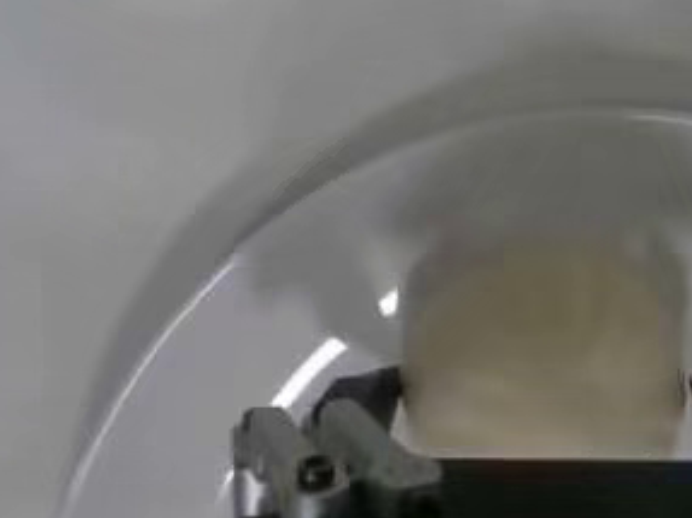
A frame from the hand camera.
In camera coordinates, the spot at (208, 210) has a depth of 253 mm.
The camera sees the spot at (34, 290) at a depth of 262 mm.
The spot at (302, 333) and the spot at (290, 189) are 45 mm apart.
Looking through the camera, the spot at (290, 189) is about 248 mm away.
